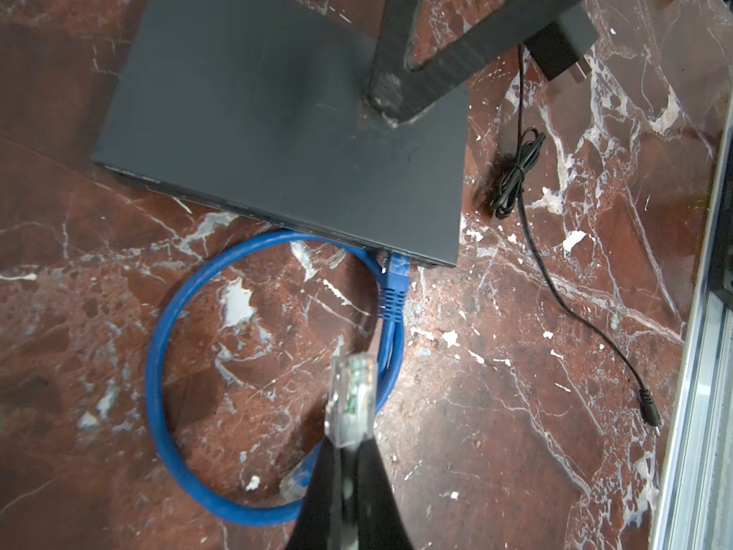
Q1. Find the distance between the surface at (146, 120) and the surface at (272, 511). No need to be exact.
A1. 16cm

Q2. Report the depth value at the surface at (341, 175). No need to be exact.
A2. 15cm

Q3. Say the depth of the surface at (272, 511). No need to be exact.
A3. 13cm

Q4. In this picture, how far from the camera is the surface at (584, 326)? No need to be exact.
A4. 24cm

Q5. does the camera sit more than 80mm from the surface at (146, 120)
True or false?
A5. True

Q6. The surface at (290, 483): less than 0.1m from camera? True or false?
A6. False

